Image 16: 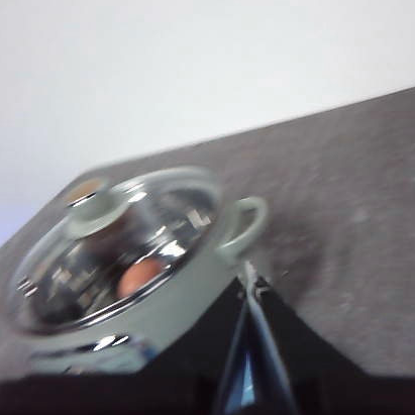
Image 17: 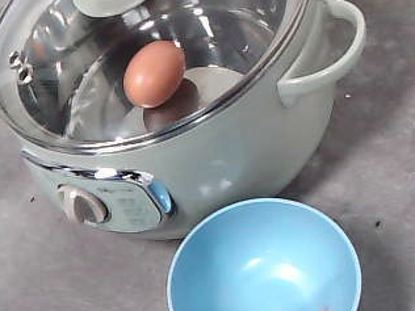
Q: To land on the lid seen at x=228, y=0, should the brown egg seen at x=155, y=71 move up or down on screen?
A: up
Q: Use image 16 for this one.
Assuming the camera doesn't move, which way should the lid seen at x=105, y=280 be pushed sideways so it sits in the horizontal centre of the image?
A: right
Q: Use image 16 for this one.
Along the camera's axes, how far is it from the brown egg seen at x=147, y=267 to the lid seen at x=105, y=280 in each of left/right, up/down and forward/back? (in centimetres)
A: left: 5.0cm, down: 1.6cm, forward: 1.7cm
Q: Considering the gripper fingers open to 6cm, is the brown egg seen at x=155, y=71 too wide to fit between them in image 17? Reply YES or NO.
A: NO
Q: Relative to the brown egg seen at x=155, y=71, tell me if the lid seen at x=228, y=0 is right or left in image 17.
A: right
